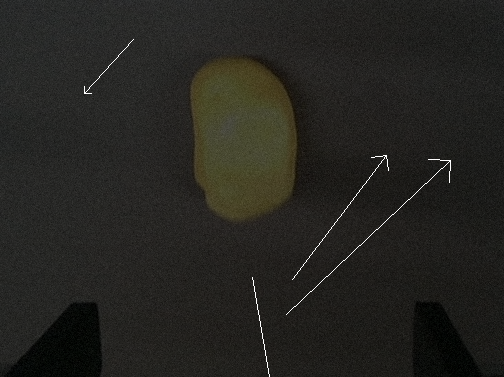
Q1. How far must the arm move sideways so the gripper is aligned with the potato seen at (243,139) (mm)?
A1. left by 13

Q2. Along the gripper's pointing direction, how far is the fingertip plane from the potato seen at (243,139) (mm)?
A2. 102

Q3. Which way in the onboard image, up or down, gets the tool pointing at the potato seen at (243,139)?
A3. up

